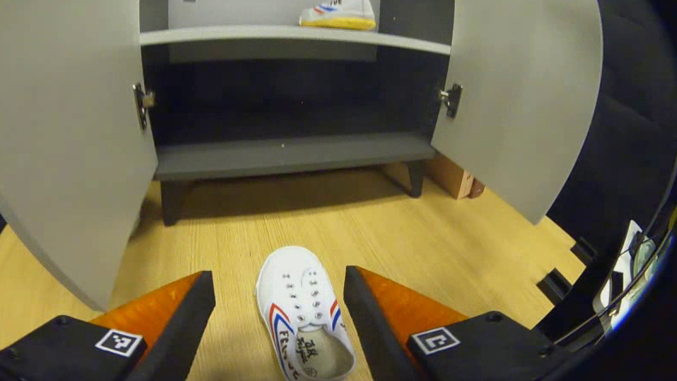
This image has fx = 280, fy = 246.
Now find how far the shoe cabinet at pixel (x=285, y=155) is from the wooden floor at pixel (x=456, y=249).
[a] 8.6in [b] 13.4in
[b]

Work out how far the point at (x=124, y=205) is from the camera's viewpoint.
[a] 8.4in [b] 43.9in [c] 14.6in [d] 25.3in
[a]

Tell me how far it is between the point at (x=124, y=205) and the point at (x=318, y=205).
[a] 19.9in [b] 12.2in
[b]

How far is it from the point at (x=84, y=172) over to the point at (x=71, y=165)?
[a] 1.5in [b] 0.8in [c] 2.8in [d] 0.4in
[b]

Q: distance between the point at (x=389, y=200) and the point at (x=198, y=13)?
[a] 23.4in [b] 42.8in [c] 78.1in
[a]

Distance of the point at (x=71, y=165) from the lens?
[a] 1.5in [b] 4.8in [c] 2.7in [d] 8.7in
[b]

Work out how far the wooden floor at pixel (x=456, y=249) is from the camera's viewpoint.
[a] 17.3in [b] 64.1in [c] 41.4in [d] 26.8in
[a]

